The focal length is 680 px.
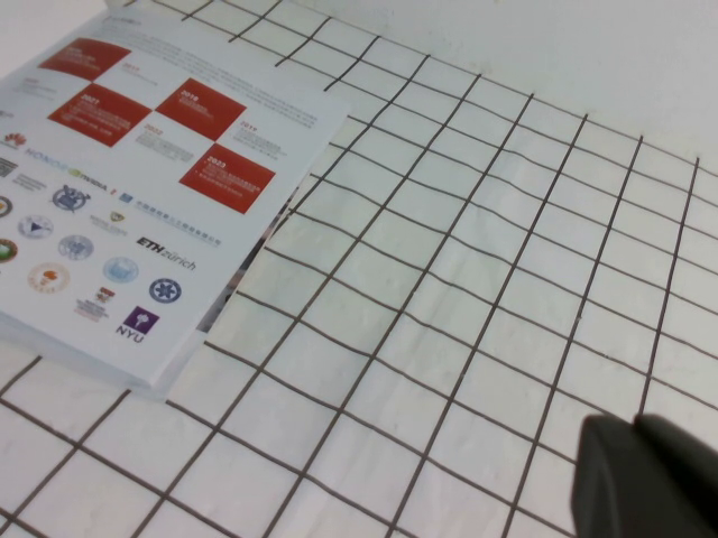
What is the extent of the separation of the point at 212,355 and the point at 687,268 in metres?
0.32

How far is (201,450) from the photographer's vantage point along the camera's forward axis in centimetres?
32.2

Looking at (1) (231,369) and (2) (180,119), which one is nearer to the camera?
(1) (231,369)

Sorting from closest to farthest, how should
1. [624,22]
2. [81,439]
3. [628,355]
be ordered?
[81,439] < [628,355] < [624,22]

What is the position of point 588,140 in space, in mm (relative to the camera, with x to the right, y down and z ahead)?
(184, -114, 544)

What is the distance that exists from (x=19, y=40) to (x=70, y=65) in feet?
0.19

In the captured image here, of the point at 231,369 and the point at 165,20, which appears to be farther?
the point at 165,20

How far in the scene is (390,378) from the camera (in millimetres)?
366

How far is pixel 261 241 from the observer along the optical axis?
411mm

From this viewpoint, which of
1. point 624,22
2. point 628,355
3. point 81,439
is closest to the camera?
point 81,439

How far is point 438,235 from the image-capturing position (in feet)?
1.46

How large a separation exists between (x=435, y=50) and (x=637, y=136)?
182mm

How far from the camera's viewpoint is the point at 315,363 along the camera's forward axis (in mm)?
363

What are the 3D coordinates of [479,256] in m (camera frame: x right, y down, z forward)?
(0.079, -0.018, 0.439)

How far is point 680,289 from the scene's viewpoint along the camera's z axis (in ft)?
1.48

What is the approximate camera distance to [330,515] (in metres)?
0.31

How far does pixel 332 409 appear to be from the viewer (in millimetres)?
347

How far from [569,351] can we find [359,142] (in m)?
0.21

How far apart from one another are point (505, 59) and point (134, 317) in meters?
0.38

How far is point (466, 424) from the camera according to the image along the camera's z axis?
35.6 cm

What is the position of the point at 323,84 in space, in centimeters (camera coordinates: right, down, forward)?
(-2.6, -15.5, 53.1)

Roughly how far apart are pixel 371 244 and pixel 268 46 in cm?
22.2
